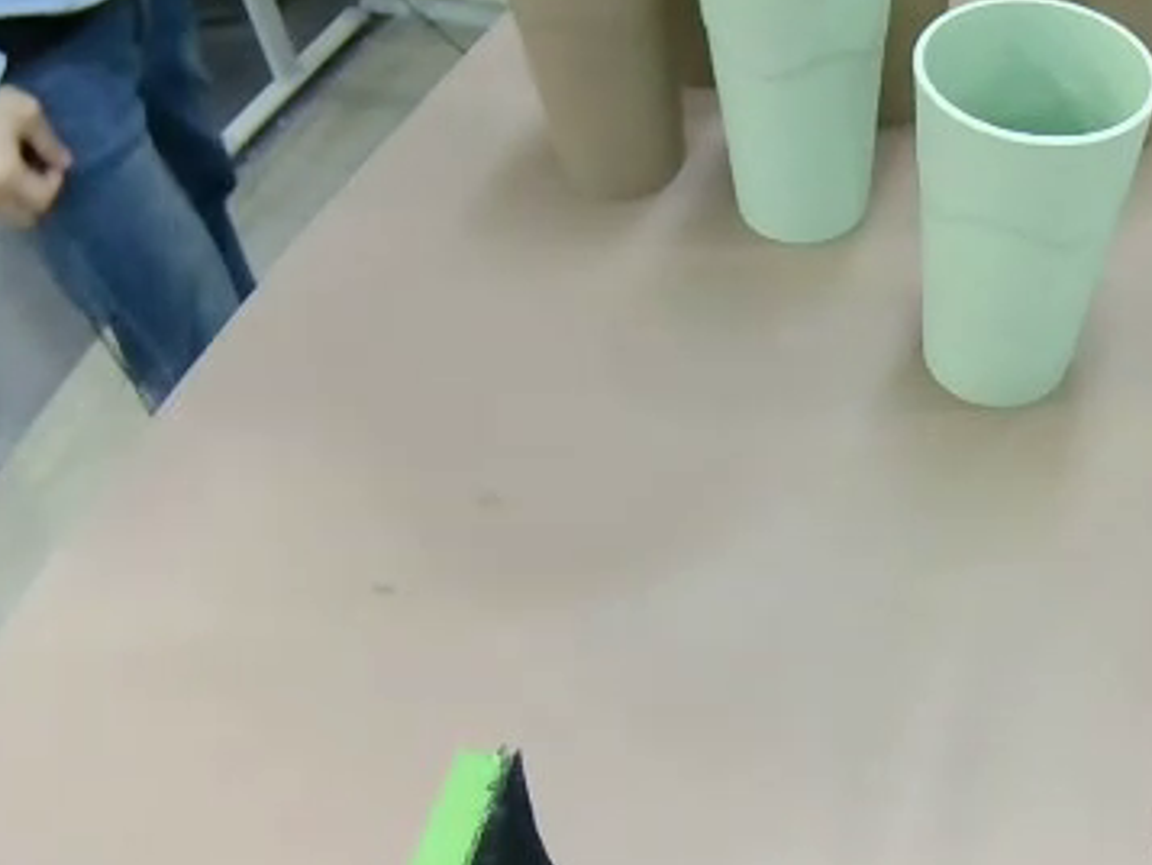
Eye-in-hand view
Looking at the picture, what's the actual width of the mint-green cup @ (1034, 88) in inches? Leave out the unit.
3.0
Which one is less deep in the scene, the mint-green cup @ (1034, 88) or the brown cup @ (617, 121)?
mint-green cup
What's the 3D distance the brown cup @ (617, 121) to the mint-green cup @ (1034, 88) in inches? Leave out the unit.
8.3
